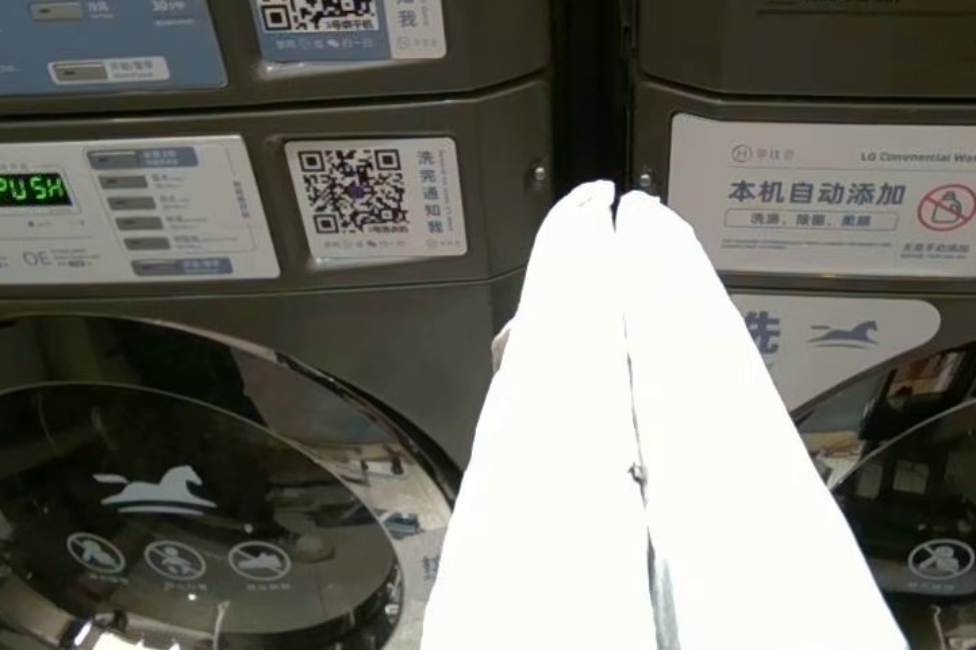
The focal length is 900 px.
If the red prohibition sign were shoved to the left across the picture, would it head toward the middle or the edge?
The middle
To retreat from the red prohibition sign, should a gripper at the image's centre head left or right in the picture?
Left
